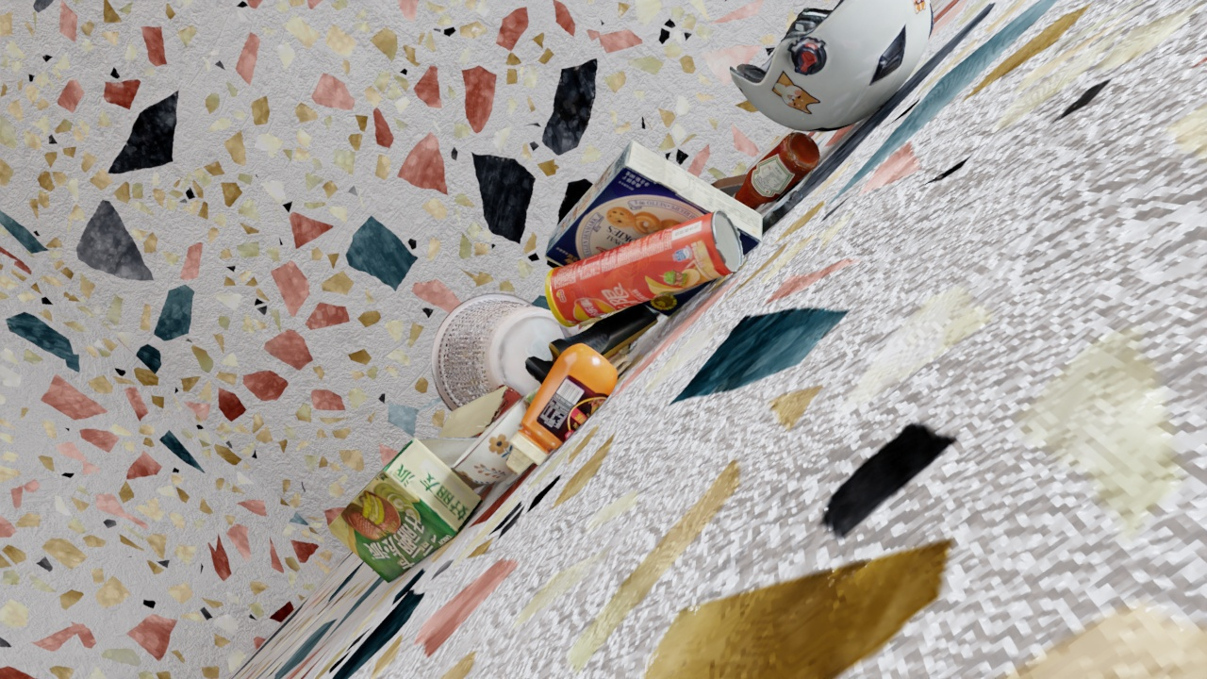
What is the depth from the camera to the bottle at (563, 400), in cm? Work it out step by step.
Opposite edges: (604, 357), (507, 463)
Actual size parallel to the image plane ~ 14.9 cm
Size in the image = sqrt((604 - 507)**2 + (463 - 357)**2) = 144 px
Focal length ~ 870 px
Distance = focal length * actual size / size in the image = 870 * 14.9 / 144 = 90.0 cm
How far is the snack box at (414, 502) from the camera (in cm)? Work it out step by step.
Opposite edges: (451, 468), (362, 560)
Actual size parallel to the image plane ~ 16.1 cm
Size in the image = sqrt((451 - 362)**2 + (560 - 468)**2) = 128 px
Distance = focal length * actual size / size in the image = 870 * 16.1 / 128 = 109.4 cm
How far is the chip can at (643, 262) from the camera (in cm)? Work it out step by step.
Opposite edges: (547, 304), (740, 235)
Actual size parallel to the image plane ~ 22.4 cm
Size in the image = sqrt((740 - 547)**2 + (304 - 235)**2) = 205 px
Distance = focal length * actual size / size in the image = 870 * 22.4 / 205 = 95.1 cm
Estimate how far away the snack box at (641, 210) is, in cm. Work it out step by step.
Opposite edges: (547, 243), (763, 228)
Actual size parallel to the image plane ~ 24.6 cm
Size in the image = sqrt((763 - 547)**2 + (243 - 228)**2) = 217 px
Distance = focal length * actual size / size in the image = 870 * 24.6 / 217 = 98.6 cm
